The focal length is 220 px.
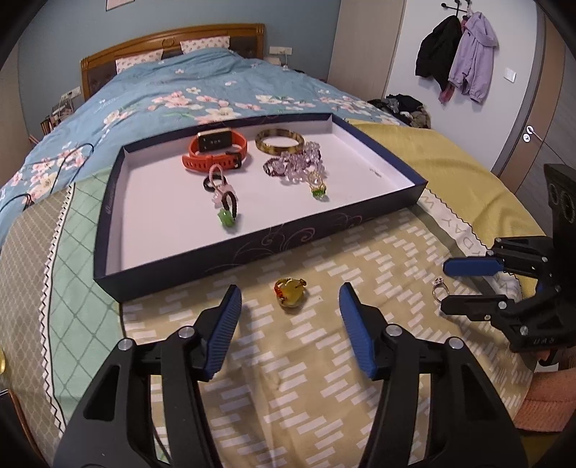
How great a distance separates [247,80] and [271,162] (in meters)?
1.019

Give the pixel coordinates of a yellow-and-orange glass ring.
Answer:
[290, 293]

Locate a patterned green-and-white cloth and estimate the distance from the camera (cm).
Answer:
[306,378], 10.4 cm

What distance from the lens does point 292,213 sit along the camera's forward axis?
0.187 m

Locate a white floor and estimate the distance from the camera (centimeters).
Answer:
[352, 179], 23.5 centimeters

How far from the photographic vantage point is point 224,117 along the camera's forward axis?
0.475 metres

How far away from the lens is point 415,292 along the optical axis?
14.8 centimetres

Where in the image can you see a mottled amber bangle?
[279, 142]

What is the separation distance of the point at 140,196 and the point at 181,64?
5.730 ft

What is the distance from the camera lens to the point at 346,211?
0.522 feet

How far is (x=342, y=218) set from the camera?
0.164 m

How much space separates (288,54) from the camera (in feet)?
6.031

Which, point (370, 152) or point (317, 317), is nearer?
point (317, 317)

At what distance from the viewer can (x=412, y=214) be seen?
0.210m

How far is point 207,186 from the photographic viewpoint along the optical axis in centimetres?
19.3

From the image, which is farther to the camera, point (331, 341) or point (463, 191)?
point (463, 191)

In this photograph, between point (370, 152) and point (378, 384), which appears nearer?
point (378, 384)

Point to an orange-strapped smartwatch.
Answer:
(216, 151)

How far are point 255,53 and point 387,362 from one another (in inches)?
93.68

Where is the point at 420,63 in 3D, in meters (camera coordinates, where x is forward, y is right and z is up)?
(1.093, 0.990, 1.279)

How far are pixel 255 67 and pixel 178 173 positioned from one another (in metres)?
1.585

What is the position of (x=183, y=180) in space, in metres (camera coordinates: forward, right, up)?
(0.201, -0.108, 0.052)
